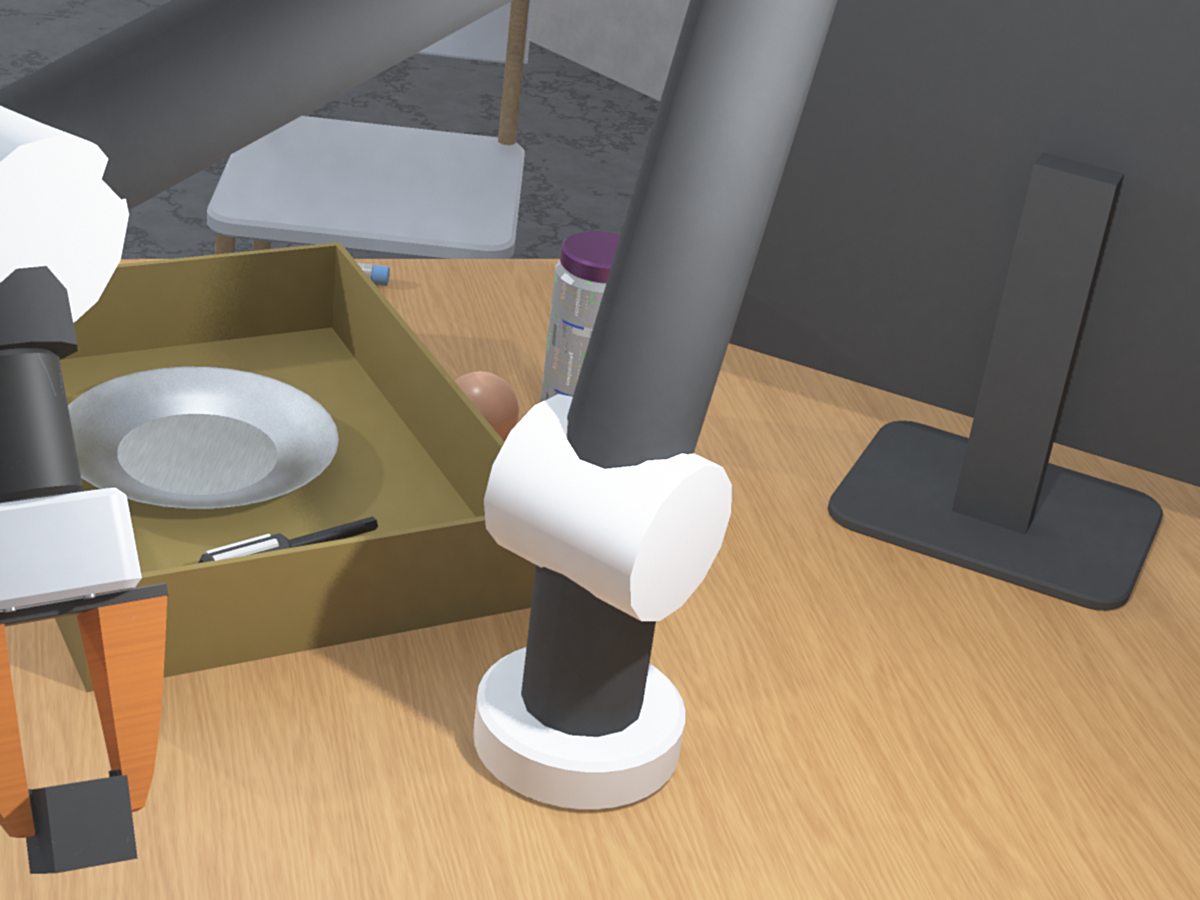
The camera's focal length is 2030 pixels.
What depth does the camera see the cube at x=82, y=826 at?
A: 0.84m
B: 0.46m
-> A
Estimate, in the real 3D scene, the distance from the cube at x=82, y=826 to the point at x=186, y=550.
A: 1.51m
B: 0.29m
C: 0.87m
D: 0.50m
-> D
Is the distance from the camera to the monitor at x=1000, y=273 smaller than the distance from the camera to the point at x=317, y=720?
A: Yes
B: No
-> B
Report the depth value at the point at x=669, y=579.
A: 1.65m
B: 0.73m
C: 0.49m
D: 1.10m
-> D
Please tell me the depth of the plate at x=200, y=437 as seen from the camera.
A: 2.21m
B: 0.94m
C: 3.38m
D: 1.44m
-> D
